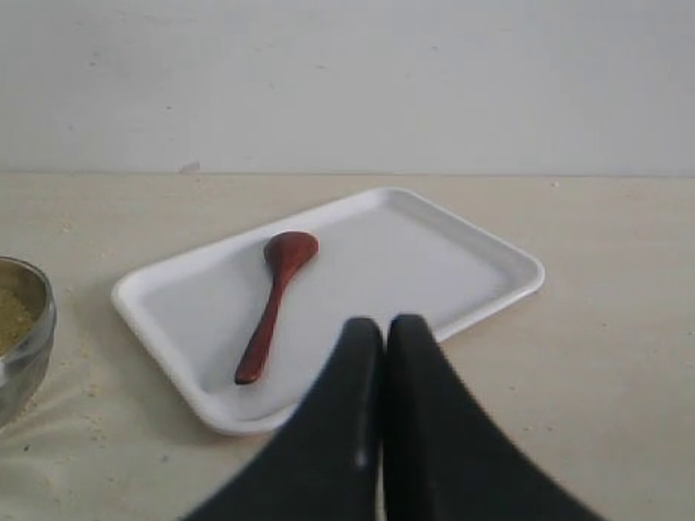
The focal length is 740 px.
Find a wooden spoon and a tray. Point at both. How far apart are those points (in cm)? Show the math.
Wooden spoon: at (273, 301), depth: about 50.4 cm
Tray: at (497, 271), depth: about 54.7 cm
Offset across the image: about 15.9 cm
Depth offset = 54.7 - 50.4 = 4.3 cm
Distance = sqrt(offset across the image^2 + depth offset^2) = sqrt(15.9^2 + 4.3^2) = 16.5 cm
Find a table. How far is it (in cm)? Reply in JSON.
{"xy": [692, 340], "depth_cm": 47.3}
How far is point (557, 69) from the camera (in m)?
0.65
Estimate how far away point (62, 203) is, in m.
0.66
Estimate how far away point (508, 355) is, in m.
0.46
